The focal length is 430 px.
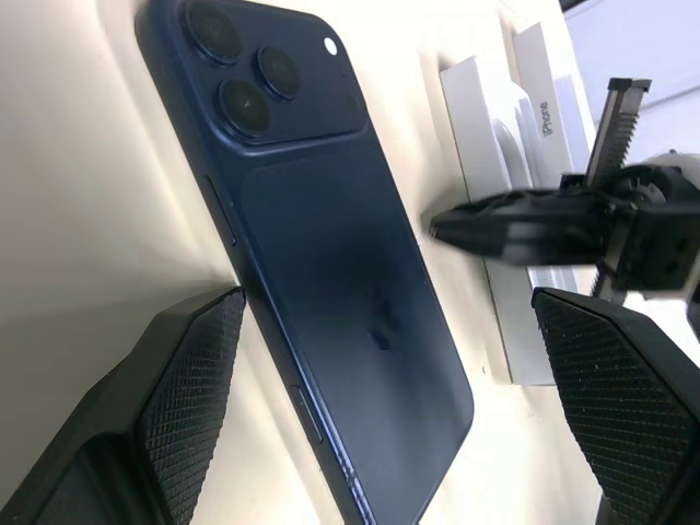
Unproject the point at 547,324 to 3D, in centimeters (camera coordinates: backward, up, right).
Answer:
(-9.7, -1.4, 4.4)

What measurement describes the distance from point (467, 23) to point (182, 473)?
12.23 inches

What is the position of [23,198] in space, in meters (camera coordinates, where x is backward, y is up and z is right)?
(-0.077, 0.012, -0.060)

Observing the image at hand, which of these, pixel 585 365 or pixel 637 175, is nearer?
pixel 585 365

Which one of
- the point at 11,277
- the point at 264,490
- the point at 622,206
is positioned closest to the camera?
the point at 11,277

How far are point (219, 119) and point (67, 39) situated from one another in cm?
3.3

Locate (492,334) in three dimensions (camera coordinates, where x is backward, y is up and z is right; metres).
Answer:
(-0.223, -0.037, 0.074)

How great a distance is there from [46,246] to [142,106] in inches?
1.54

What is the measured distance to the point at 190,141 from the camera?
97 mm

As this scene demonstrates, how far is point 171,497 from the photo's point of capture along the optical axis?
6.3 cm

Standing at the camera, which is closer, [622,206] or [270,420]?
[270,420]

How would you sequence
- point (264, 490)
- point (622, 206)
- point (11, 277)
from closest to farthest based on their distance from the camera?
point (11, 277) < point (264, 490) < point (622, 206)

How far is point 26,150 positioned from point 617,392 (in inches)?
4.46

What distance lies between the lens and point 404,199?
18.0 centimetres

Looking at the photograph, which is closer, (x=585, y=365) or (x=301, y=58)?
(x=585, y=365)

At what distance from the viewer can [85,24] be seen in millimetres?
90

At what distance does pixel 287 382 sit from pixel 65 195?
6.4 centimetres

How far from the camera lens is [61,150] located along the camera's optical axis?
8.3cm

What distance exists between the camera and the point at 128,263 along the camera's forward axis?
0.09 meters

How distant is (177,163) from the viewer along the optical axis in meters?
0.10

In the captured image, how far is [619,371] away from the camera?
7.0cm

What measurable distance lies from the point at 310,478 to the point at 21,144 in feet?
0.33

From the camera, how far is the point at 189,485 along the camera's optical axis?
69 mm
